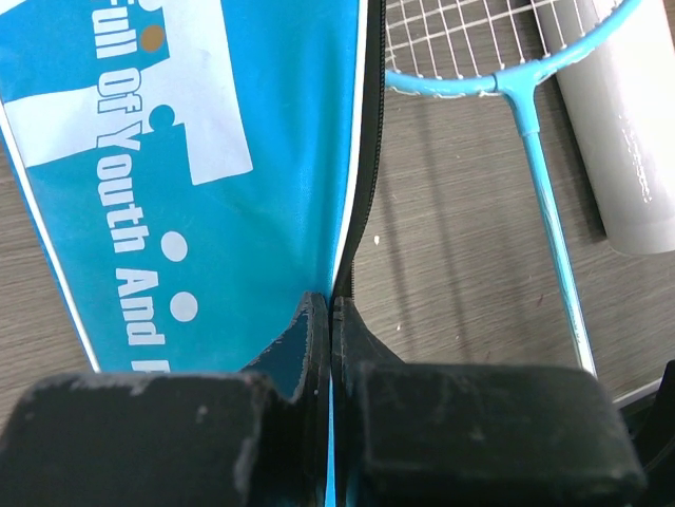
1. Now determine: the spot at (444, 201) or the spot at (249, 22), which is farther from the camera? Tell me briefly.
The spot at (444, 201), by depth.
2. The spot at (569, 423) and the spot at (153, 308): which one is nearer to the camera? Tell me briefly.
The spot at (569, 423) is nearer the lens.
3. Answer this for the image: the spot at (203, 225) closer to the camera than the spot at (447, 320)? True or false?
true
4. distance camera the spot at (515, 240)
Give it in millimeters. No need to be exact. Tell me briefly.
Around 307 mm.
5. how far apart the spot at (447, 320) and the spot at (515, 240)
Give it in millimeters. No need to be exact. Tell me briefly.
80 mm or so.
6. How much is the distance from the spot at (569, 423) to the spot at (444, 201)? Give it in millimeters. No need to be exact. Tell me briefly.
Close to 260 mm.
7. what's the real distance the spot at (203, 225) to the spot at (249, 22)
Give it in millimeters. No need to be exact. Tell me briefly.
Close to 78 mm.
